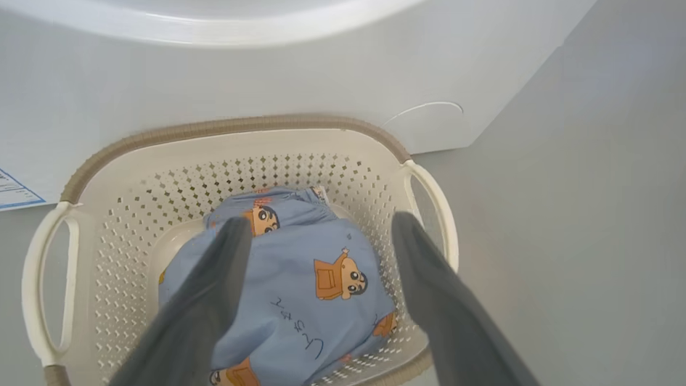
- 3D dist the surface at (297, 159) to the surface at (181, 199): 0.123 m
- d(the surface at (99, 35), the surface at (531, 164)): 0.528 m
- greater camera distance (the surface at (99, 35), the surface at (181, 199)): the surface at (181, 199)
